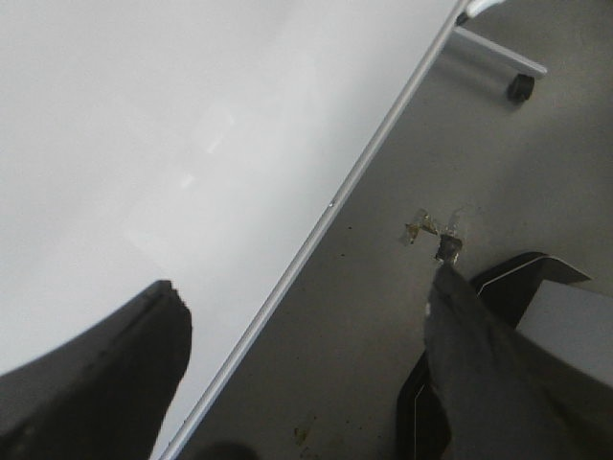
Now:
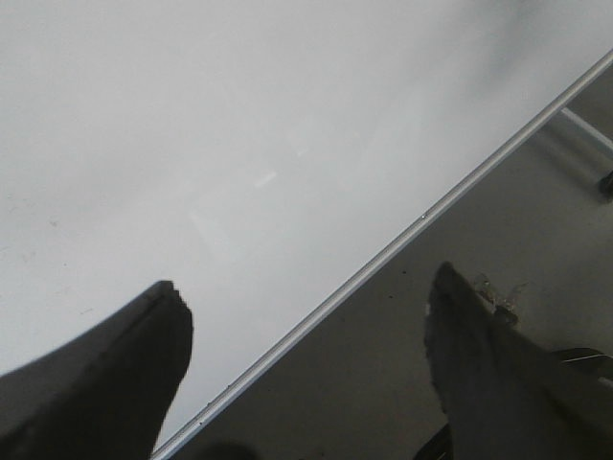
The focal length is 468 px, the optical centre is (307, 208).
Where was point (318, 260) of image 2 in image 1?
[233, 285]
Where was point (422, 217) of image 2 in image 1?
[329, 205]
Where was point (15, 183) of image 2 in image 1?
out of view
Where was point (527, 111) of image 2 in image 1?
[402, 73]
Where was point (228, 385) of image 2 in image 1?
[180, 430]
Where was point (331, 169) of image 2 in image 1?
[215, 198]
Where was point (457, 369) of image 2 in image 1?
on the gripper
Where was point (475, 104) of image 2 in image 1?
[346, 85]
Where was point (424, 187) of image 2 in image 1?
[321, 178]
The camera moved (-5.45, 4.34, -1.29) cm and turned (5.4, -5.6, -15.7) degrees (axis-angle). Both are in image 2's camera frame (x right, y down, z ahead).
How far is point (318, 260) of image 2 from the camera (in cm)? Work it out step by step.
Same point in image 1: (233, 285)
Lens distortion: small
With the camera's turn undone = (233, 285) rotated by (-5.4, 5.6, 15.7) degrees = (254, 312)
Disparity in x = 254 - 318 = -64 px
Pixels from centre = 254 - 307 = -53 px
Depth = (focal length × move right - pixels from centre × move ahead) / disparity = (468 × (-5.45) - (-53) × (-1.29)) / (-64) = (-2550.6 - 68.37) / (-64) = -2618.97 / (-64) = 40.9 cm
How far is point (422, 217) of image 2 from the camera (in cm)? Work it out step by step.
Same point in image 1: (329, 205)
Lens distortion: small
With the camera's turn undone = (329, 205) rotated by (-5.4, 5.6, 15.7) degrees = (369, 261)
Disparity in x = 369 - 422 = -53 px
Pixels from centre = 369 - 307 = 62 px
Depth = (focal length × move right - pixels from centre × move ahead) / disparity = (468 × (-5.45) - 62 × (-1.29)) / (-53) = (-2550.6 - (-79.98)) / (-53) = -2470.62 / (-53) = 46.6 cm
